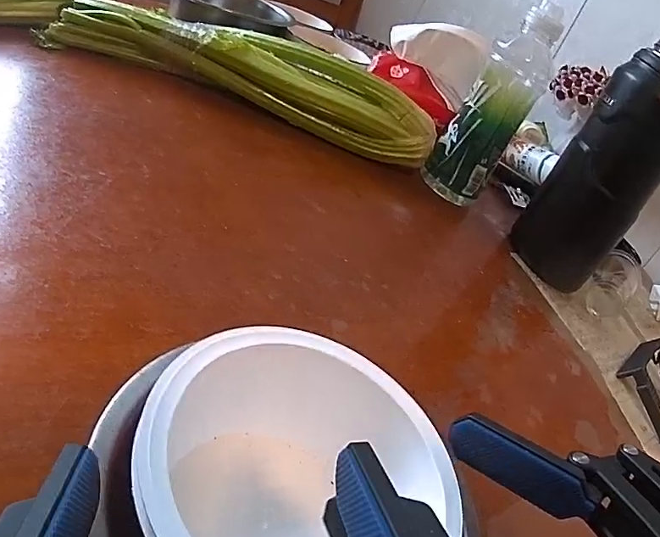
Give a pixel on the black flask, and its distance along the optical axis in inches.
<607, 175>, 17.2 inches
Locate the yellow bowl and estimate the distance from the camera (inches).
No yellow bowl in view, so I can't say.
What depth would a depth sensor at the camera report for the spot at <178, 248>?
Approximately 11.2 inches.
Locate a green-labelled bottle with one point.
<481, 117>
